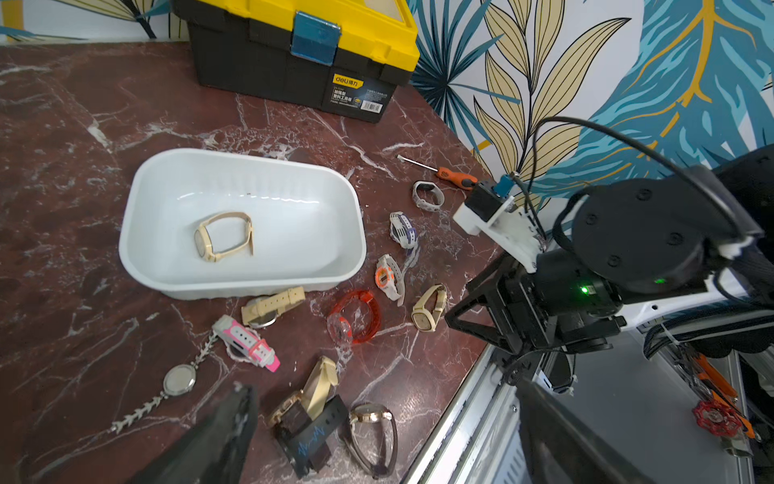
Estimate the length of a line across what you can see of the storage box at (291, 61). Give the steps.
Real size ≈ 35.0 cm
Edge pixels: (194, 61), (417, 61)
Size in pixels = 417 - 194 = 223 px
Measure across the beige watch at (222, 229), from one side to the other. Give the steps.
Real size ≈ 5.6 cm
Edge pixels: (219, 214), (228, 255)
Size in pixels = √((228 - 219)² + (255 - 214)²) = 42 px
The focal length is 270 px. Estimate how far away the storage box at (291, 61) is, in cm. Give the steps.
Depth = focal length × real size / size in pixels = 270 × 35.0 / 223 = 42.4 cm
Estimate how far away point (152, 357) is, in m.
0.27
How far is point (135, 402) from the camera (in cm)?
25.3
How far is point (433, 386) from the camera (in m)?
0.38
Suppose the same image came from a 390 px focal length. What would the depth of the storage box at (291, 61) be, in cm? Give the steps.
Depth = focal length × real size / size in pixels = 390 × 35.0 / 223 = 61.2 cm
